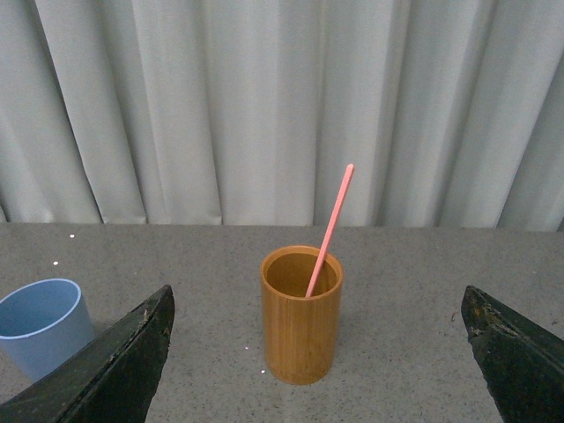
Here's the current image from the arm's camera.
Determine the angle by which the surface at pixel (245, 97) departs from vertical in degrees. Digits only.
1
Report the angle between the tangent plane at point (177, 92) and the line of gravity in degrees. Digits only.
3
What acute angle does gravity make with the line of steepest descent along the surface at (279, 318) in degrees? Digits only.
1
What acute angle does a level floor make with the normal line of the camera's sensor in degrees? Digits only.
30
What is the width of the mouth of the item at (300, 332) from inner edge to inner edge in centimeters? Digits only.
7.2
